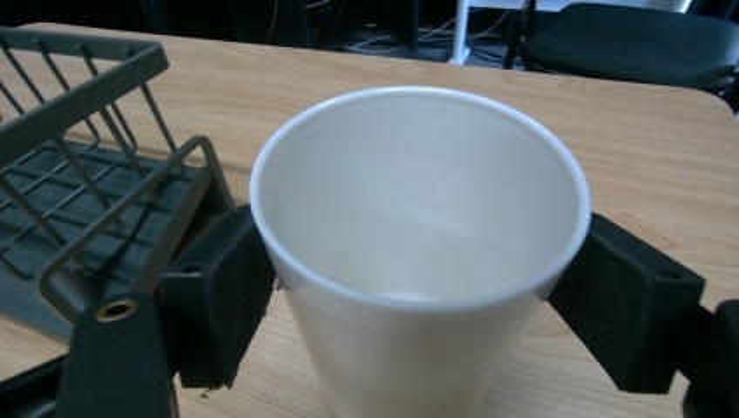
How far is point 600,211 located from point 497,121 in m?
0.158

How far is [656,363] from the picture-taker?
0.070 metres

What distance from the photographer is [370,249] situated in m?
0.142

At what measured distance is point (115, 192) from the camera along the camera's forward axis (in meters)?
0.188

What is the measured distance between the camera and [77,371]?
50 millimetres

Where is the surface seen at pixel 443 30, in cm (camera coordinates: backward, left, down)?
(-185.2, -37.2, -88.4)

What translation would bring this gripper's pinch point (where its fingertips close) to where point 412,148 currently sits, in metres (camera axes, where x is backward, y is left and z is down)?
(-0.001, -0.004, -0.026)

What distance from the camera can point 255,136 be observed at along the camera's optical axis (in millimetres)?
288

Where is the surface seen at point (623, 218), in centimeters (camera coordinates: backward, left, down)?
(-21.0, -14.3, 0.5)

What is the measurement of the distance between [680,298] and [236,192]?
0.226 meters

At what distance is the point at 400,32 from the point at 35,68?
1463mm

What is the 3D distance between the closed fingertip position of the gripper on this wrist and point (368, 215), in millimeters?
21

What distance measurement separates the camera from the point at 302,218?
0.336 feet

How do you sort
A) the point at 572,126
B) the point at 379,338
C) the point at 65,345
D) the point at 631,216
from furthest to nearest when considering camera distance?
the point at 572,126 > the point at 631,216 > the point at 65,345 > the point at 379,338

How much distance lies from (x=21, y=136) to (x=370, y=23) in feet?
7.143

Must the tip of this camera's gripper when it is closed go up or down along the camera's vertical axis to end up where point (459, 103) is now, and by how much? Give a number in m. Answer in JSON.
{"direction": "up", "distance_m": 0.036}

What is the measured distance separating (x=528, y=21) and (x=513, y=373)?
88.4 centimetres

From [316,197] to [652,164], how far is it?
242 millimetres

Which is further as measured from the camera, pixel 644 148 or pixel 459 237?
pixel 644 148

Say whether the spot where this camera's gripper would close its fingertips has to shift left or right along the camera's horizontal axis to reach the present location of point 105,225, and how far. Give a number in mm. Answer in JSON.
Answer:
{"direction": "left", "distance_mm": 108}

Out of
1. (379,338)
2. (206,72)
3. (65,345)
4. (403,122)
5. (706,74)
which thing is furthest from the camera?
(706,74)

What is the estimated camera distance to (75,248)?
132 millimetres

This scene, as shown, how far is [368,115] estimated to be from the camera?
0.101 m

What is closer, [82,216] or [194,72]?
[82,216]

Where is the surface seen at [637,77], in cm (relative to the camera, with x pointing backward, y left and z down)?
(-69.4, -49.8, -24.6)

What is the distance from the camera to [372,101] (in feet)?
0.325

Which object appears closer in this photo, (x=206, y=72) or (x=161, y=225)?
(x=161, y=225)
